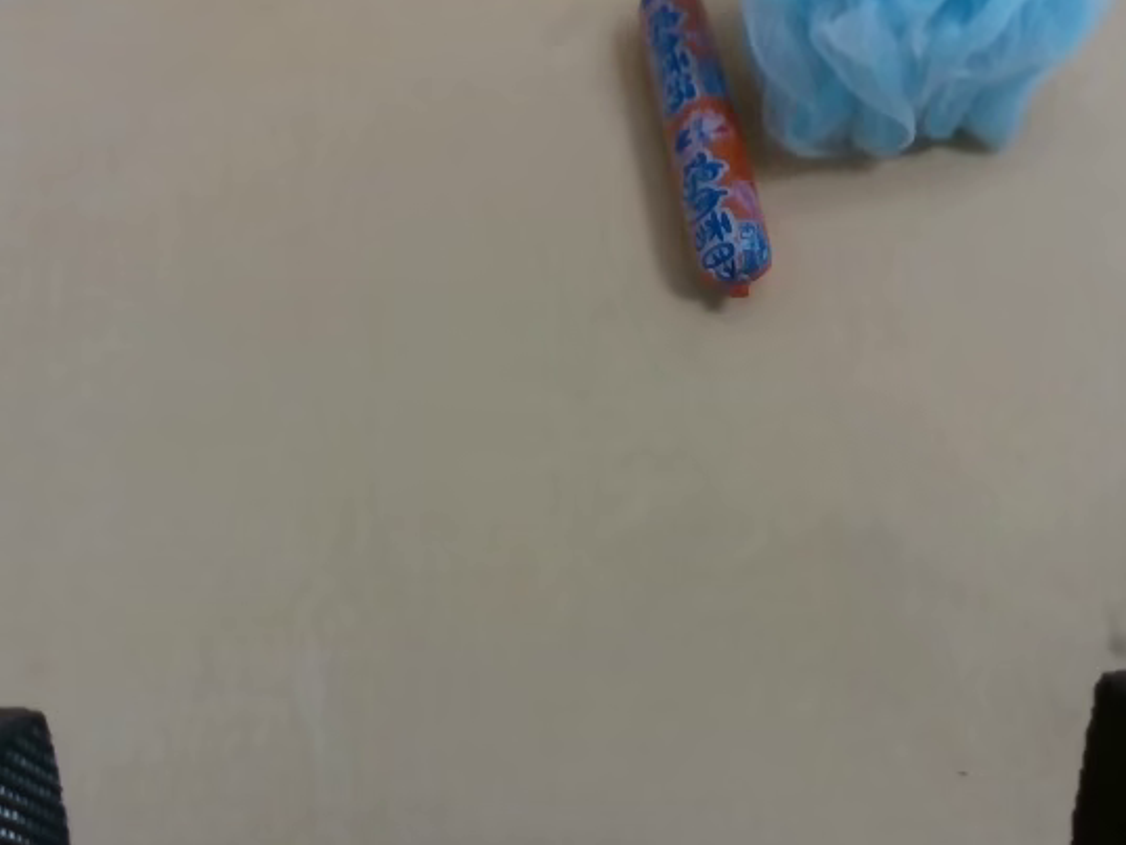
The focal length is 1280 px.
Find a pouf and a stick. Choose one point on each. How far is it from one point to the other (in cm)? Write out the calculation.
Pouf: at (911, 57), depth ~ 45.2 cm
Stick: at (707, 137), depth ~ 47.8 cm
Gap in the image plane ~ 7.0 cm
Depth gap = 47.8 - 45.2 = 2.6 cm
Distance = sqrt(gap in the image plane**2 + depth gap**2) = sqrt(7.0**2 + 2.6**2) = 7.5 cm
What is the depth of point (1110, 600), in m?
0.392
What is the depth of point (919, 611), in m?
0.396
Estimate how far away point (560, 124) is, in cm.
53.0
